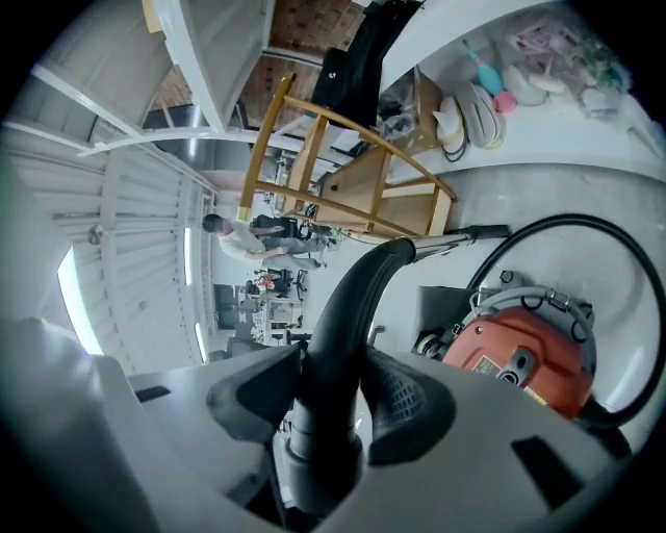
Input: How far does the surface at (x=286, y=322) lie from the point of view of this shot?
Output: 3.08 meters.
Input: How far does the surface at (x=326, y=258) lie from the point of view of this shot?
Output: 2.03 meters.
Input: How far does the surface at (x=198, y=300) lie from the point of view of this shot?
Output: 3.35 meters.
Input: How far does the surface at (x=299, y=312) lie from the point of view of this shot?
Output: 3.10 meters.
Input: How far does the surface at (x=234, y=265) lie from the point of view of this shot?
Output: 4.28 meters.
